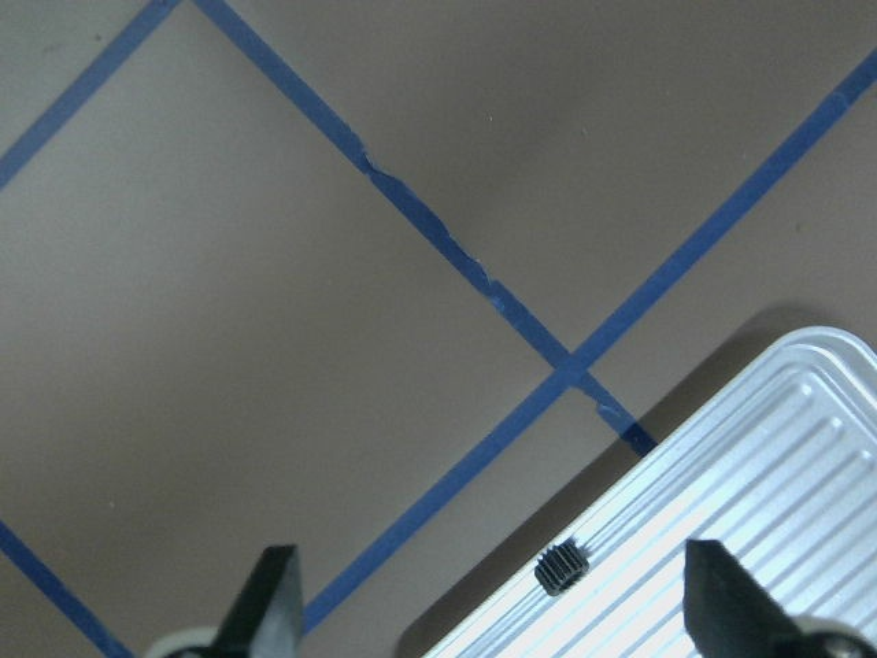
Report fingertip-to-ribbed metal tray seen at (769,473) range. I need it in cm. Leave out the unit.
17.5
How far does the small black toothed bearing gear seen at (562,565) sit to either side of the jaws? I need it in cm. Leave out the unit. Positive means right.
3.8
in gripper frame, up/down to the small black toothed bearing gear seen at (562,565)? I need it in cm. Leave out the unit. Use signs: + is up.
-5.2
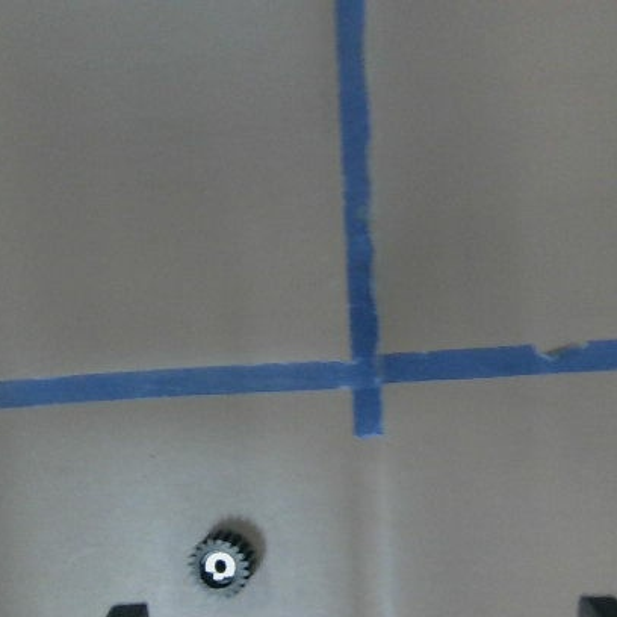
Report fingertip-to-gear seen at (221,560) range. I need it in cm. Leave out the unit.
9.7
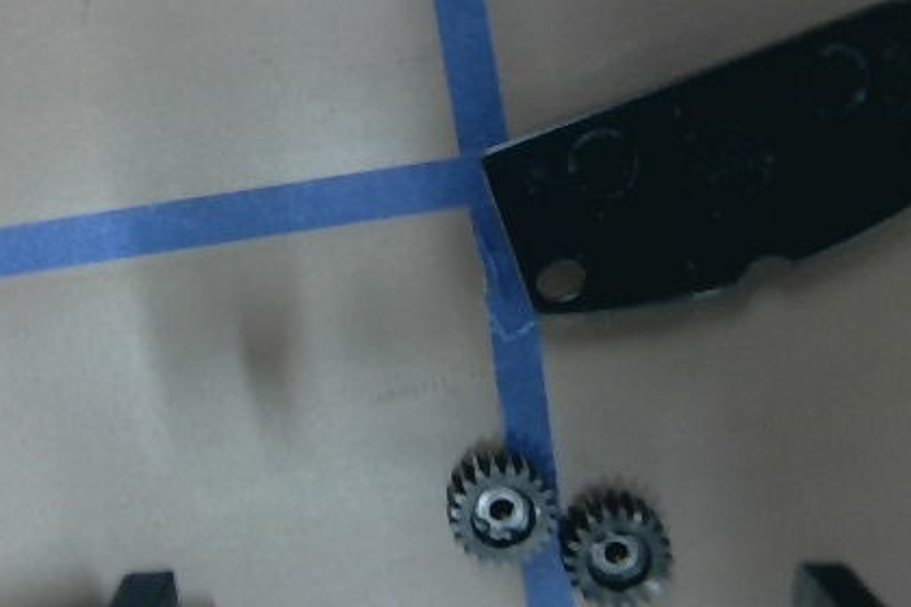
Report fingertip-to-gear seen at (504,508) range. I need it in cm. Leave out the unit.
4.8
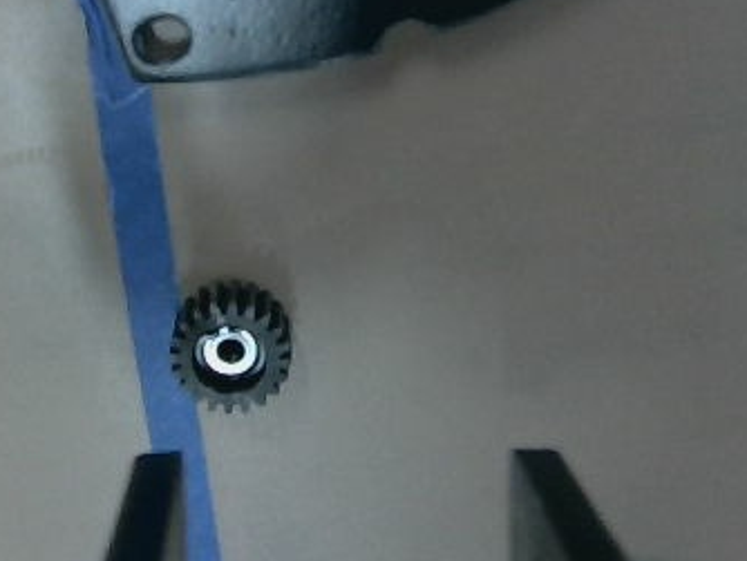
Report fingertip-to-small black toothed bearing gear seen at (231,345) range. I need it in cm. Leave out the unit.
3.8
